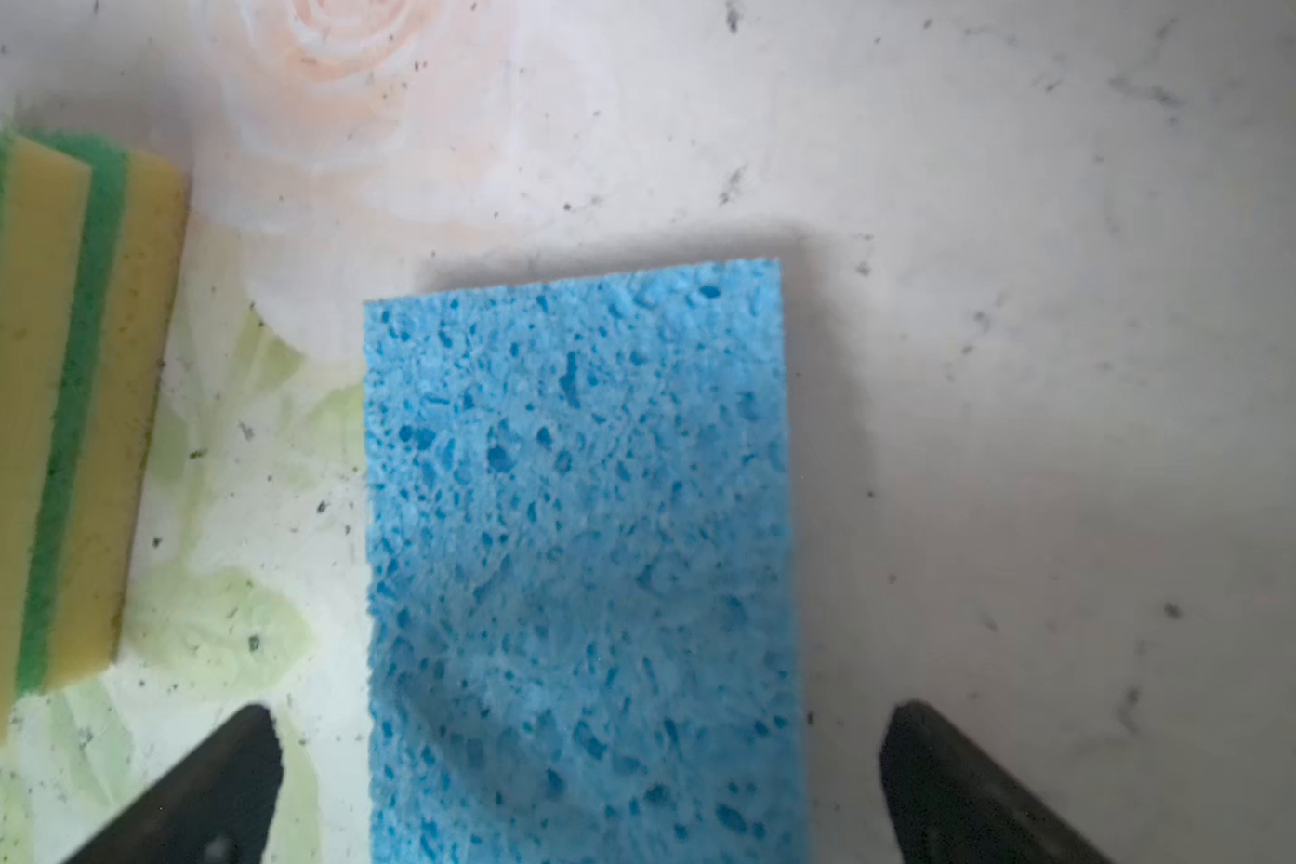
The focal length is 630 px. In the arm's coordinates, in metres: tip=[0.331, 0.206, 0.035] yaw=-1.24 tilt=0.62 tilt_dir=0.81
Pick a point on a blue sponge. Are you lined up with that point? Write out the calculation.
Blue sponge: at (589, 751)
Going straight down, the gripper lands at: (591, 715)
Error right in the image ≈ 0.000 m
Error up in the image ≈ -0.005 m
Image right, in the arm's axes = (cos(yaw), sin(yaw)) = (cos(-1.24), sin(-1.24)) = (0.325, -0.946)
Image up, in the arm's axes = (-sin(yaw), cos(yaw)) = (0.946, 0.325)
Move = error right × image right + error up × image up = 0.000 × (0.325, -0.946) + (-0.005) × (0.946, 0.325) = (-0.005, -0.002) m
New position = tip + move = (0.331, 0.206) + (-0.005, -0.002) = (0.326, 0.204) m
Distance to move = √((-0.005)² + (-0.002)²) = 0.005 m
Lined up (within 0.02 m)? 0.005 < 0.02, so yes
